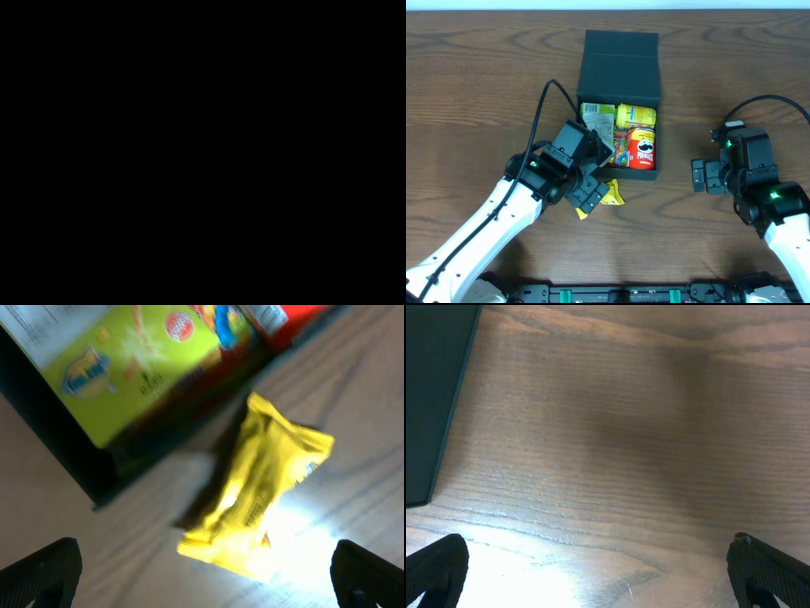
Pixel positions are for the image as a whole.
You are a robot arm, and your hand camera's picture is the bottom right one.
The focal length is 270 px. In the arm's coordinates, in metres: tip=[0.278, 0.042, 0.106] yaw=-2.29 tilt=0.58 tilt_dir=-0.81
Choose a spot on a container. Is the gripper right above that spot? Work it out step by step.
Container: at (410, 406)
Where the gripper would land: (584, 522)
Error right in the picture ~ -0.111 m
Error up in the picture ~ 0.075 m
Picture right, in the arm's axes = (cos(yaw), sin(yaw)) = (cos(-2.29), sin(-2.29)) = (-0.659, -0.752)
Picture up, in the arm's axes = (-sin(yaw), cos(yaw)) = (0.752, -0.659)
Move = error right * picture right + error up * picture up = -0.111 * (-0.659, -0.752) + 0.075 * (0.752, -0.659) = (0.130, 0.034) m
Target = tip + move = (0.278, 0.042) + (0.130, 0.034) = (0.408, 0.076) m
Distance to move = sqrt(0.130**2 + 0.034**2) = 0.134 m
Lined up (within 0.02 m)? 0.134 >= 0.02, so no
